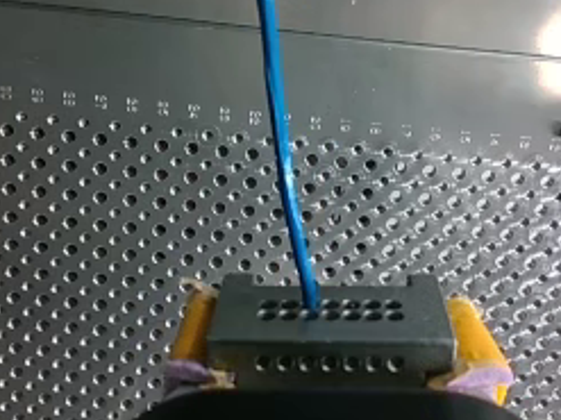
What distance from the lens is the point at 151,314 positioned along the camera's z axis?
1.630 feet

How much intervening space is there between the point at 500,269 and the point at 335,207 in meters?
0.12

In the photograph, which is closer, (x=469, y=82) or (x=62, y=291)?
(x=469, y=82)

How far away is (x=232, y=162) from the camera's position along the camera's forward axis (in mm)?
459

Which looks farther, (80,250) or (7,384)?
(7,384)

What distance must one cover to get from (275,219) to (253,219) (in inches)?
0.61

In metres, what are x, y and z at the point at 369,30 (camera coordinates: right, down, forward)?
(0.056, -0.113, 0.429)

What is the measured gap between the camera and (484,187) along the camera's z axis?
0.46 metres

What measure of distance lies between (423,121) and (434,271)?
0.352 feet

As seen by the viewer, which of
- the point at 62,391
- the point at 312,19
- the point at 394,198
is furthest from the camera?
the point at 62,391

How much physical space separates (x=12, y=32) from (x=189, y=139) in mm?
126

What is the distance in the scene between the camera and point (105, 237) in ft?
1.58

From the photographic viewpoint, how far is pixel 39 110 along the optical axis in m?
0.46

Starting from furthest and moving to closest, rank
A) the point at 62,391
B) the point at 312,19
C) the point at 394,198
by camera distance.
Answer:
the point at 62,391 → the point at 394,198 → the point at 312,19

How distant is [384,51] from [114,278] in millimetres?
242

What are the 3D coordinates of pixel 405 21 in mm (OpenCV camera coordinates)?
(78, -118, 426)

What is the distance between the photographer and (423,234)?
468 millimetres

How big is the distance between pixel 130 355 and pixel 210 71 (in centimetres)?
21.7

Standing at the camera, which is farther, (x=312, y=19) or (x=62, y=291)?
(x=62, y=291)

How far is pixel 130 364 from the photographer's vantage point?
0.51m

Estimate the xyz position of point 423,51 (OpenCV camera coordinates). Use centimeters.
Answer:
(9.1, -10.1, 43.1)

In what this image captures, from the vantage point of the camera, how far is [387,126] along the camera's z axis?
1.464 ft

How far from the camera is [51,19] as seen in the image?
438 millimetres
